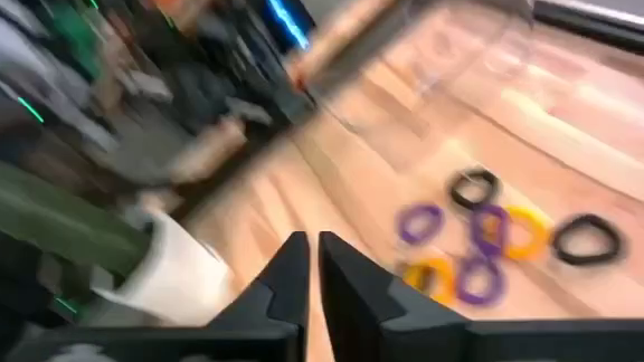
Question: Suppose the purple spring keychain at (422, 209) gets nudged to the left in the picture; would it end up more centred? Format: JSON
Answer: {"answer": "yes"}

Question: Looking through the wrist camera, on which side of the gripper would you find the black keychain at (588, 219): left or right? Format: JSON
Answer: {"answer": "right"}

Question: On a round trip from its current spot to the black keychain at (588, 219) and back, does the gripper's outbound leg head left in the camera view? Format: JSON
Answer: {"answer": "no"}

